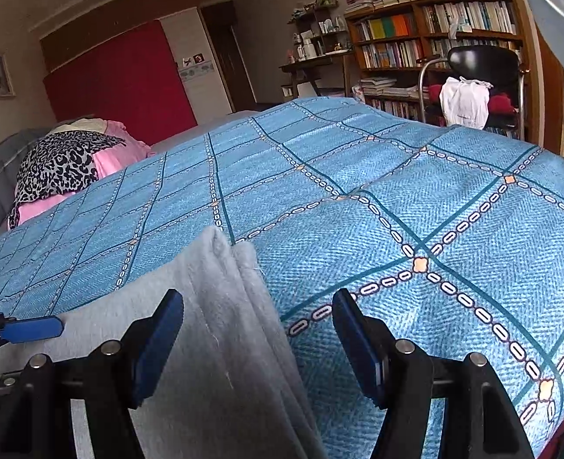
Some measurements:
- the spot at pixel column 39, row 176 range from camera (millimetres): 853
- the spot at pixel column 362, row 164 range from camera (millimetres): 322
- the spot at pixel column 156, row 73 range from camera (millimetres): 2812
